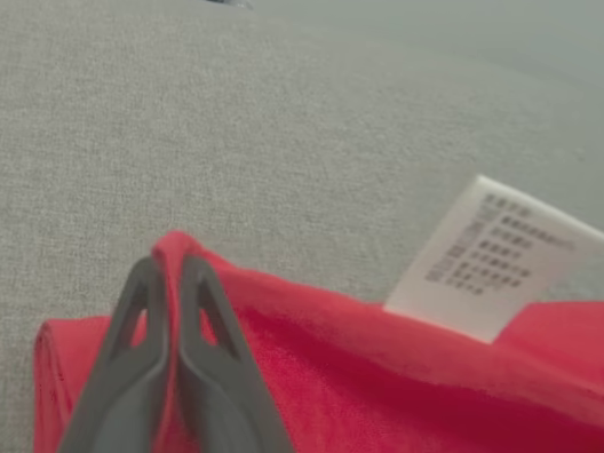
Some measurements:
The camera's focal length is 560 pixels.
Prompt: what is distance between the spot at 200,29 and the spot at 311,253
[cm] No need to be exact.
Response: ~16 centimeters

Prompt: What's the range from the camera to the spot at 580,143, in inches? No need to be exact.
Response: ~14 inches

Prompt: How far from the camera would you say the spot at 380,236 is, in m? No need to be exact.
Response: ~0.22 meters

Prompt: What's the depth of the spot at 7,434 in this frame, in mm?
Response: ~126 millimeters

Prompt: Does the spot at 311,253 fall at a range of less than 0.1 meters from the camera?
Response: No

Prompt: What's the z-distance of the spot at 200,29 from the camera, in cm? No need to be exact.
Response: ~29 centimeters

